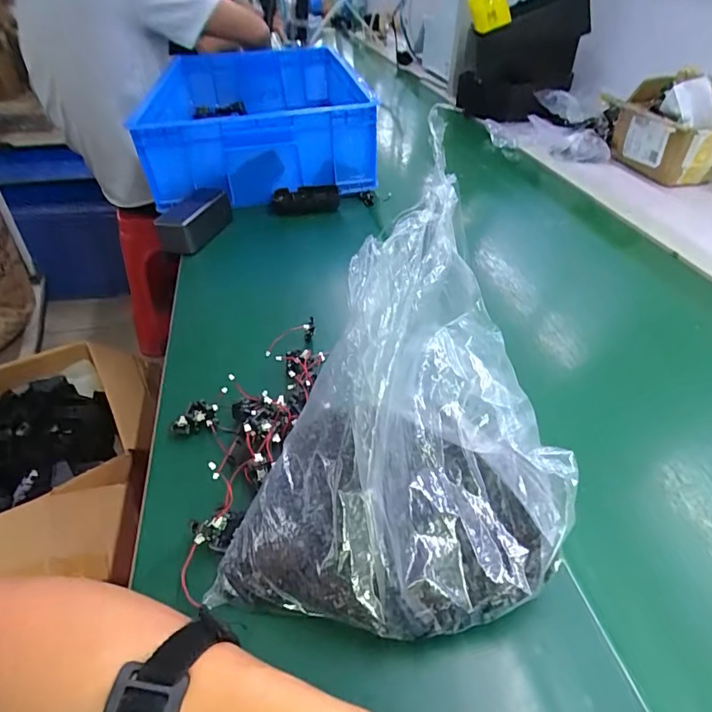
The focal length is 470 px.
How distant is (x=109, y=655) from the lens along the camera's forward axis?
23.4 cm

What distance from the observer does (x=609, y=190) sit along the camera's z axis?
95.2cm

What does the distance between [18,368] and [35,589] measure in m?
0.907

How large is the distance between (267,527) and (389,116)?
1.986m

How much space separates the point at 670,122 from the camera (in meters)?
0.816

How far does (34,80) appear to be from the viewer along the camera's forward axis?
106.9cm

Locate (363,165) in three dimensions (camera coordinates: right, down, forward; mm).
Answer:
(12, -320, 789)

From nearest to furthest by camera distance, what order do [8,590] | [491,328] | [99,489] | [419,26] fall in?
1. [8,590]
2. [491,328]
3. [99,489]
4. [419,26]

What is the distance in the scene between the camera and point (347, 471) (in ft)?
0.921

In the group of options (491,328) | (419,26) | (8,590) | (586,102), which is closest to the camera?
(8,590)

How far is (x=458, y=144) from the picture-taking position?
45.49 inches

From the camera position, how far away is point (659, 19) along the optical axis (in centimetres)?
104.9

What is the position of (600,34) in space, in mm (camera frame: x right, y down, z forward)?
(560, -735, 1071)

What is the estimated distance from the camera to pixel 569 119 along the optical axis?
3.799ft

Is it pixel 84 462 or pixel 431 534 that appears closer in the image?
pixel 431 534

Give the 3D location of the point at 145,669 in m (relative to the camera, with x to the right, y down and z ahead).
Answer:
(-0.102, 0.152, 0.227)

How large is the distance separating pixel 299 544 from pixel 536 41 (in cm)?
130.1

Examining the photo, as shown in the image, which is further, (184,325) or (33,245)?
(33,245)

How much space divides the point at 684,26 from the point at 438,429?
1.282m

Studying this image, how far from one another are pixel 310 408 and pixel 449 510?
0.373 ft

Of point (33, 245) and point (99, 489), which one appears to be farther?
point (33, 245)

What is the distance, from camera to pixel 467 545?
28.6 cm

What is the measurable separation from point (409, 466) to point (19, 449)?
846mm
